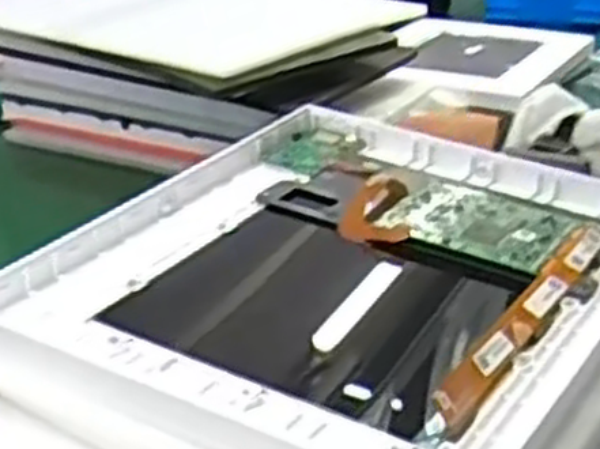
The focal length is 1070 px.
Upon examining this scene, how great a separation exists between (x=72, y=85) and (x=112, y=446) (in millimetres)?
718

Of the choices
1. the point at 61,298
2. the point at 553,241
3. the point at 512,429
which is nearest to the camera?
the point at 512,429

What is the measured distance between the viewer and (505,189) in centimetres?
64.1

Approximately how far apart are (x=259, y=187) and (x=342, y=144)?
0.242ft

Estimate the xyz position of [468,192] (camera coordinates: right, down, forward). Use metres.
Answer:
(0.095, -0.018, 0.604)

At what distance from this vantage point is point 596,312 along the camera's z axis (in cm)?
50.8

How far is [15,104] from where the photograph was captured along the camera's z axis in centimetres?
115.3

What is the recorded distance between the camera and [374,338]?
125.6 cm

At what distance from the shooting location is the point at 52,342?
46.5 centimetres

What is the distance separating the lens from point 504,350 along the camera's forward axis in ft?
1.528

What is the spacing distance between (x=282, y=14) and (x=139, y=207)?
568 millimetres

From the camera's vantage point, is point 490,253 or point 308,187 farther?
point 308,187

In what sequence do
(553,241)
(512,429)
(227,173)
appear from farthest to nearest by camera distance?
(227,173), (553,241), (512,429)

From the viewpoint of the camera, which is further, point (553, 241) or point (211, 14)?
point (211, 14)

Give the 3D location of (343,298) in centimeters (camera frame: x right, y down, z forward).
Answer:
(5.2, 8.8, 125.8)

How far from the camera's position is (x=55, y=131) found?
1148 mm

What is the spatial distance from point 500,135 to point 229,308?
0.522 metres

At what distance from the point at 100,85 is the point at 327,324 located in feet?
1.267

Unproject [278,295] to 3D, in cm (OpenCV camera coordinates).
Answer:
(-2.6, 8.7, 129.0)

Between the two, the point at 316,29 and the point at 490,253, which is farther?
the point at 316,29

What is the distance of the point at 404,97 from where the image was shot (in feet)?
3.694

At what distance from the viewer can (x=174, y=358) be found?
467mm

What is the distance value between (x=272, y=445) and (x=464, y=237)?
0.197m
